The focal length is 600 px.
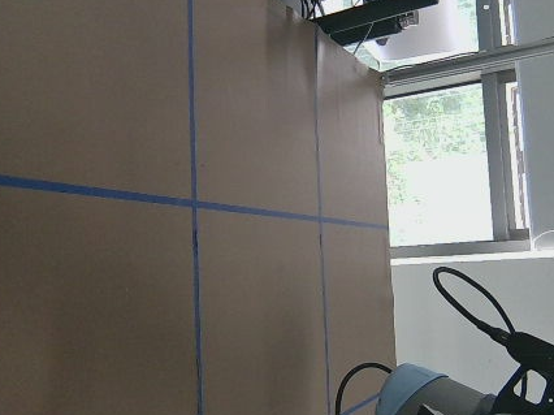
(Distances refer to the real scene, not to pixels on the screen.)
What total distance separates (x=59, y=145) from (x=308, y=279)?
0.586 metres

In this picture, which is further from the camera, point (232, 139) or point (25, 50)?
point (232, 139)

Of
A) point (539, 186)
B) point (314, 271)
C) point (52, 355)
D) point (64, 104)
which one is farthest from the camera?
point (539, 186)

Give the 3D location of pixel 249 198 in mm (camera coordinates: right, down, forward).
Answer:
(-44, -14, 971)

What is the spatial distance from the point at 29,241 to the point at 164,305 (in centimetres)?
21.4

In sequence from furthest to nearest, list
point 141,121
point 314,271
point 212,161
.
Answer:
point 314,271
point 212,161
point 141,121

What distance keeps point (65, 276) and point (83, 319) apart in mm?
52

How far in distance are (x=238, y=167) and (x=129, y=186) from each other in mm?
244

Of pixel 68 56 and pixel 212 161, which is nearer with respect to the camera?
pixel 68 56

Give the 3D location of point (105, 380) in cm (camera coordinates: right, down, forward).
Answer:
(-19.1, 19.4, 68.3)

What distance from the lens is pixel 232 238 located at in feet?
3.025

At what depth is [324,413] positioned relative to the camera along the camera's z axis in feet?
3.737

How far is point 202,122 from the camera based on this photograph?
88.2cm

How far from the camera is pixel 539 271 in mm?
2360

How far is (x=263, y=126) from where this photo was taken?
1.030 m

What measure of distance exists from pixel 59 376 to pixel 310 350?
1.850 feet

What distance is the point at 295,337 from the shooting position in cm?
106.9

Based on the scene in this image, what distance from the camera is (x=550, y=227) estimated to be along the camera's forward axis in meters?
2.356

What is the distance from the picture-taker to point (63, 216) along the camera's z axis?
2.142ft

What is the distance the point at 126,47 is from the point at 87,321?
335 millimetres

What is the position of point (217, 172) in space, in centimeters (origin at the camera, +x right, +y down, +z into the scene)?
(-8.7, -5.2, 90.4)

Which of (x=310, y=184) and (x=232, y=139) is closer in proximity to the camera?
(x=232, y=139)

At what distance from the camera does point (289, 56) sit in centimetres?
113.1
